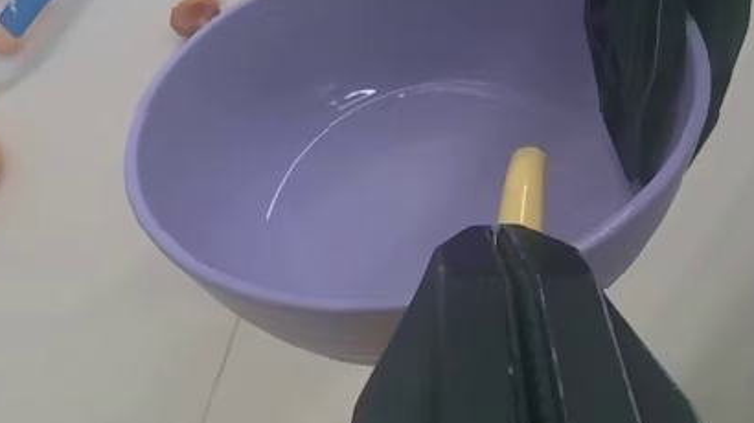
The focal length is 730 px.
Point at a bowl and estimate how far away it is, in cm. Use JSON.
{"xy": [339, 125], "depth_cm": 21.0}
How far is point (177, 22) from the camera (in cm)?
51.1
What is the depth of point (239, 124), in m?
0.19
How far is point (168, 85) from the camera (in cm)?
17.6
